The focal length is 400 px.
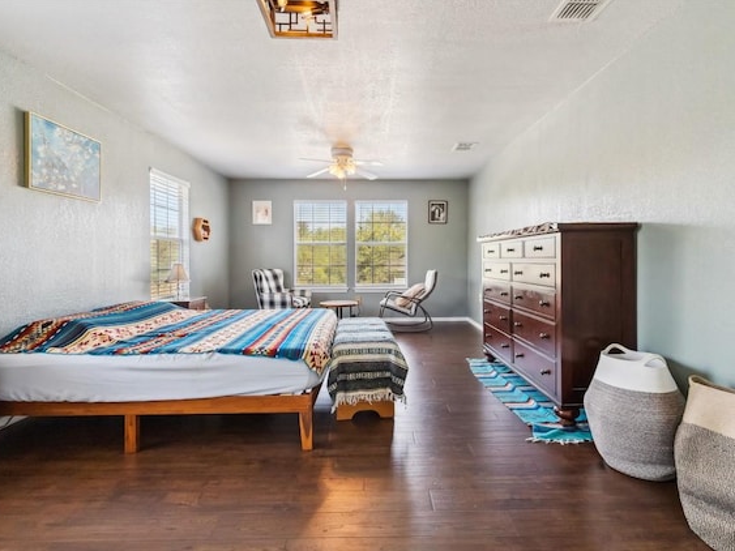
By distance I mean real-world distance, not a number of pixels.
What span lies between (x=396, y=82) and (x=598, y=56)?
139cm

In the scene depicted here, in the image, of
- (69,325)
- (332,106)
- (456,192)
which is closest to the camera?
(69,325)

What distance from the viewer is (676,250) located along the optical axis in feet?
7.09

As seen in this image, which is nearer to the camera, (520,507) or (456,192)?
(520,507)

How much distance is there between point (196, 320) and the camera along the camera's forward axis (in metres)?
3.41

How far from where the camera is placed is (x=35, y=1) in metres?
2.16

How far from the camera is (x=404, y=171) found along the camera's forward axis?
6.21 m

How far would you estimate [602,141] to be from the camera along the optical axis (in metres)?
2.86

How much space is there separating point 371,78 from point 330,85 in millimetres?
338

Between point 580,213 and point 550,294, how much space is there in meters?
1.02

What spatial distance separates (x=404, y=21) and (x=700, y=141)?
1.69 m

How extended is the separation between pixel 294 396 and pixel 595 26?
9.04ft

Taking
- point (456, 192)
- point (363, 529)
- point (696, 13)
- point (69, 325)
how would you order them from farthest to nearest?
point (456, 192) → point (69, 325) → point (696, 13) → point (363, 529)

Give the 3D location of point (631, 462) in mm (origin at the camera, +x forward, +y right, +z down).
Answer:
(1903, 1280, 907)

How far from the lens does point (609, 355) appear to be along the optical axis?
7.44ft

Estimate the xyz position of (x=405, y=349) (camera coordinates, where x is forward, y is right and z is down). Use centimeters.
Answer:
(477, 46, 88)

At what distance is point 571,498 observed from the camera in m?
1.76

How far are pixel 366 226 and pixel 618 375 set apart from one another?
533cm

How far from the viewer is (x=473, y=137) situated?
14.8 feet

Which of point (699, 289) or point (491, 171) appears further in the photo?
point (491, 171)

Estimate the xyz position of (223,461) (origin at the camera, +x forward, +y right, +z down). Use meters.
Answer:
(2.16, -0.76, 0.99)

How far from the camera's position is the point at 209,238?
601cm

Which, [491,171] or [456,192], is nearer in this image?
[491,171]
